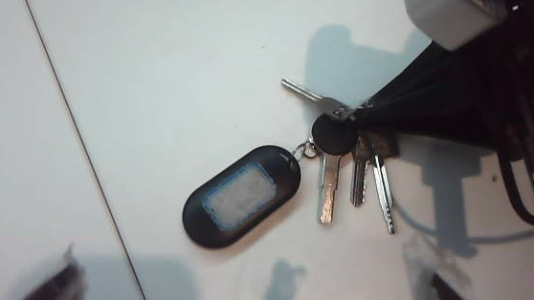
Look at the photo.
- Is the gripper going to be short of the key fob @ (229,205) even after moving 0.3 metres in the direction it points? Yes or no?
- no
- how much do we shift the wrist sideways to center the fingers on the key fob @ (229,205)
- 0.022 metres left
